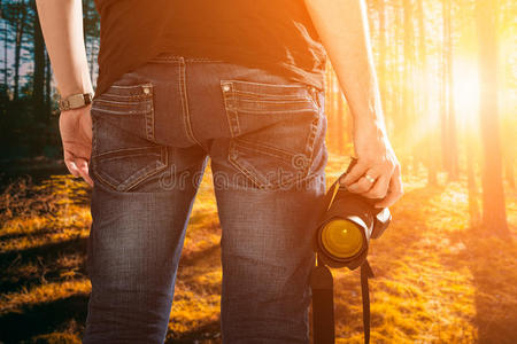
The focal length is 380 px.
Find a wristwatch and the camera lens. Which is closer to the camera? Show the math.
Wristwatch: pixel (76, 101), depth ≈ 72.1 cm
Camera lens: pixel (341, 239), depth ≈ 58.5 cm
Comparison: 58.5 < 72.1
Closer: camera lens
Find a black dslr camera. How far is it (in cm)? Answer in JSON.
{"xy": [348, 226], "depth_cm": 58.2}
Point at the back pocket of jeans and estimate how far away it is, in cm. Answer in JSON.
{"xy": [125, 135], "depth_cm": 56.3}
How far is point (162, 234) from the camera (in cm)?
56.8
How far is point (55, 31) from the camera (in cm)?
68.6
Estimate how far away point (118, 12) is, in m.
0.56
